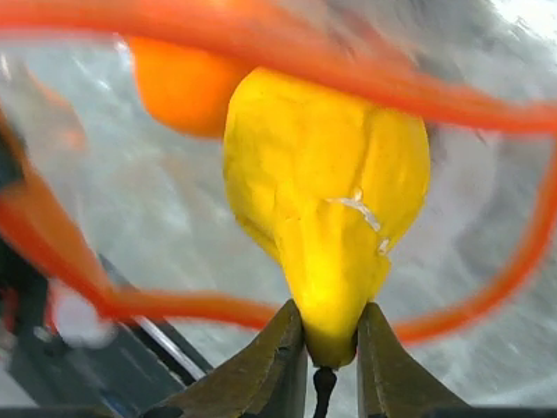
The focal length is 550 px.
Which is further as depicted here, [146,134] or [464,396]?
[146,134]

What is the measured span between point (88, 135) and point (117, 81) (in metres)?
0.05

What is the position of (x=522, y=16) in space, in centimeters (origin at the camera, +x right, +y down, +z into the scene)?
(11.0, -8.8, 24.0)

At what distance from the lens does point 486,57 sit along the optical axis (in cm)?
25.0

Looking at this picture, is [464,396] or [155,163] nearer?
[464,396]

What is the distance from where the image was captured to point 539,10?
9.29 inches

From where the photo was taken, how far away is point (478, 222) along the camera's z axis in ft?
0.86

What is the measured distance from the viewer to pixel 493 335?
0.861 feet

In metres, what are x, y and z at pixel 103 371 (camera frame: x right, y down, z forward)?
(-0.128, 0.121, 0.417)

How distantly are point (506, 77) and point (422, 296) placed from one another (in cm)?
11.7

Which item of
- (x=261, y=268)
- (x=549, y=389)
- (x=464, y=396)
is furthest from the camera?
(x=261, y=268)

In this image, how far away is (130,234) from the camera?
388 mm

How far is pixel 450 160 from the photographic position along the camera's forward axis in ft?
0.87

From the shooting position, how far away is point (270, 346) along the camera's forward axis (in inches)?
4.20

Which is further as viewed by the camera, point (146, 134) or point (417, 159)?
point (146, 134)

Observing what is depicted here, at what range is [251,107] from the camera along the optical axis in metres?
0.15

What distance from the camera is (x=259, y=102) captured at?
150 millimetres

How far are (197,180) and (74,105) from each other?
0.11 metres

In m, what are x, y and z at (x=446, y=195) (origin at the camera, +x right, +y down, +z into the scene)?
(0.084, -0.007, 0.268)

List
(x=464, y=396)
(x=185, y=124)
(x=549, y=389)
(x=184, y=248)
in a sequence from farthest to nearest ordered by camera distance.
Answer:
1. (x=184, y=248)
2. (x=464, y=396)
3. (x=549, y=389)
4. (x=185, y=124)

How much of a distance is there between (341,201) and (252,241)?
0.678 feet

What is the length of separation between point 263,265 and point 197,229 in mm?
53

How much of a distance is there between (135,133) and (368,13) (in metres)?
0.18
